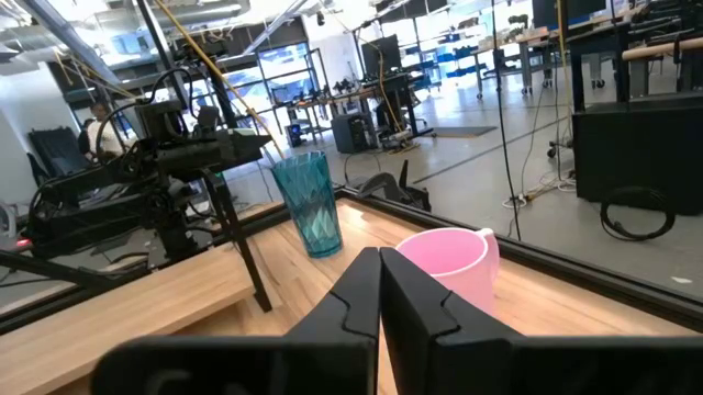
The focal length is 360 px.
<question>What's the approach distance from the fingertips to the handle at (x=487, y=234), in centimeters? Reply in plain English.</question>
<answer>The fingertips would draw level with the handle at (x=487, y=234) after a forward move of 22.2cm.</answer>
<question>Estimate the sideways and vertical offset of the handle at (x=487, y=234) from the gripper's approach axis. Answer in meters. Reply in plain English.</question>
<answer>To line the gripper up with the handle at (x=487, y=234) in its own frame, it should move 0.127m to the right and 0.100m down.</answer>
